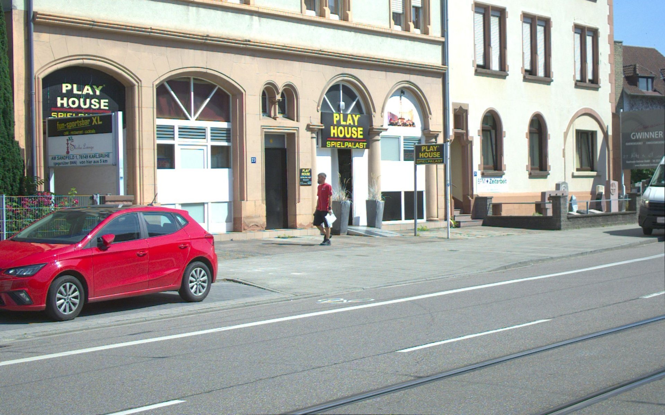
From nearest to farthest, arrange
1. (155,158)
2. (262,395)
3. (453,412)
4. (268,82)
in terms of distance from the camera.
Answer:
(453,412) → (262,395) → (155,158) → (268,82)

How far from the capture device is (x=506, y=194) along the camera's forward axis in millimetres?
38876

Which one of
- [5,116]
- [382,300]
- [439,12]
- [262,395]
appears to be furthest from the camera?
[439,12]

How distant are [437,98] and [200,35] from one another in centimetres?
1009

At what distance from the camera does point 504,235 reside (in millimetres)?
34730

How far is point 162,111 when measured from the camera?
26.9m

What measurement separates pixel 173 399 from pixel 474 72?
2943cm

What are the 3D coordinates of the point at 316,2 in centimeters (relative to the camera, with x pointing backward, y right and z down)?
(-3208, -37, -540)

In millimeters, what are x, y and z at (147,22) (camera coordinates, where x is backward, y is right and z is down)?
(-26571, -4094, -4032)

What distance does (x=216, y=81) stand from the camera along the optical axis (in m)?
28.5

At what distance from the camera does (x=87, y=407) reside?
8.95m

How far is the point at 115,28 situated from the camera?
2564 centimetres

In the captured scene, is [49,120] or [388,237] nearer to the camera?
[49,120]

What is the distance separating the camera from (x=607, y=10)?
148 ft

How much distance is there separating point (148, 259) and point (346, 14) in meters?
17.6

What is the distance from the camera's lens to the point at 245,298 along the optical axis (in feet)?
61.3

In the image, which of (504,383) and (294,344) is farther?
(294,344)

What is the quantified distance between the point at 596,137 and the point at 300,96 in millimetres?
18016

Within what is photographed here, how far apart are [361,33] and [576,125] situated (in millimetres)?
12947

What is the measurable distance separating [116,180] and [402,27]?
10947 millimetres

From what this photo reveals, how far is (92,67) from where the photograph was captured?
2536 cm

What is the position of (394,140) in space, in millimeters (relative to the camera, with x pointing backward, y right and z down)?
(-34439, 1868, -1810)
